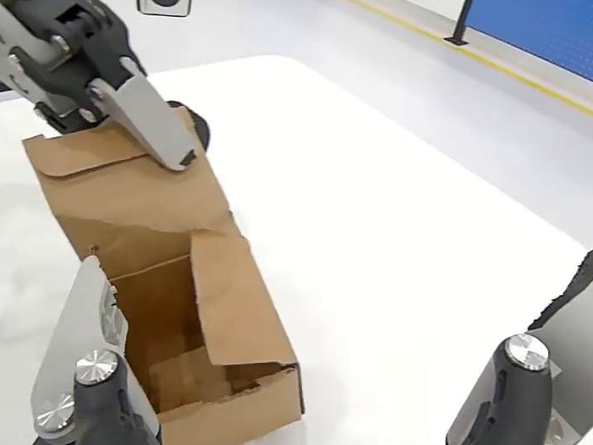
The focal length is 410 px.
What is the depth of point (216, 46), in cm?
229.4
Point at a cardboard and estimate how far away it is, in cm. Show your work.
Location: (249, 394)
Edge pixels: (101, 126), (251, 438)
Apparent size = √((251 - 101)² + (438 - 126)²) = 346 px
True size ≈ 17.9 cm
Depth = focal length × true size / apparent size = 410 × 17.9 / 346 = 21.2 cm
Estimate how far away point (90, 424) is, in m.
0.072
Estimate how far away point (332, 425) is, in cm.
25.4
